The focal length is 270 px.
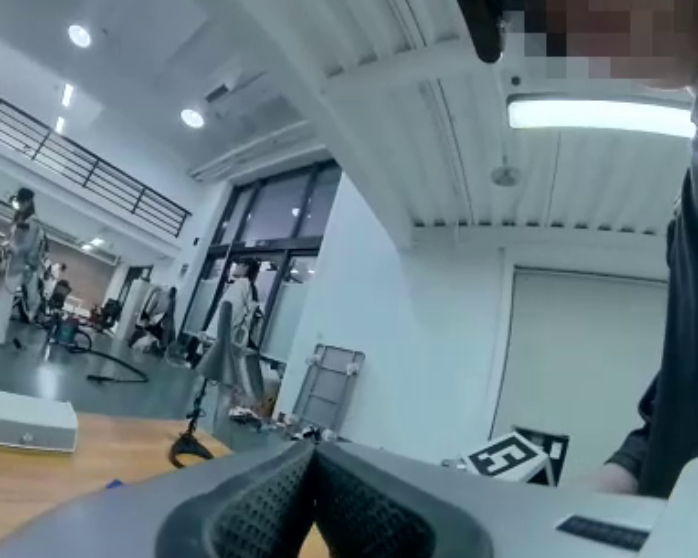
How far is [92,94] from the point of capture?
3.401 m

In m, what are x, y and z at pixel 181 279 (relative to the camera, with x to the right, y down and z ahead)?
(-3.517, -0.061, 5.193)

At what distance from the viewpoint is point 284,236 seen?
4.697 meters

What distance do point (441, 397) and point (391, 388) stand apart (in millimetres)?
524

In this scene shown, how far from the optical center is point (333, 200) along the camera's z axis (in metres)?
4.562

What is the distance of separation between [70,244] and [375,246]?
19.827 ft

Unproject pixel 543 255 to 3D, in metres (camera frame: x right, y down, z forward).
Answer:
(2.086, -0.289, 2.717)

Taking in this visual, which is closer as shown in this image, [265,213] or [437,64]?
[437,64]

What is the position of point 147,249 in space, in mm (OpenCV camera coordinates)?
(-4476, -761, 5219)

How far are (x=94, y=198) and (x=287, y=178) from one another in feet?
12.908

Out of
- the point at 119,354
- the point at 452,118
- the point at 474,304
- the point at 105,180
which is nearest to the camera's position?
the point at 452,118

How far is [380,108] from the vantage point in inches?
76.26

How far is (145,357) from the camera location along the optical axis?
12.729 ft

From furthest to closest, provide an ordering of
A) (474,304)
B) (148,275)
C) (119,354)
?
(148,275)
(119,354)
(474,304)

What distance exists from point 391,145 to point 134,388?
3.573 meters

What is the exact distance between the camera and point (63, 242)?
3903 millimetres

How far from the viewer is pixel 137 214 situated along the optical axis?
187.16 inches

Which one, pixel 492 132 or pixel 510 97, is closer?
pixel 510 97

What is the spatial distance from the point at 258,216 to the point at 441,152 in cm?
394.3

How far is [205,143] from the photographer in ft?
16.861

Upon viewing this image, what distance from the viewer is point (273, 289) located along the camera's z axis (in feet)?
14.048

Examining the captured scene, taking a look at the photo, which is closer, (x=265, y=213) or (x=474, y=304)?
(x=474, y=304)

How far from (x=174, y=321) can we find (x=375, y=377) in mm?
4402
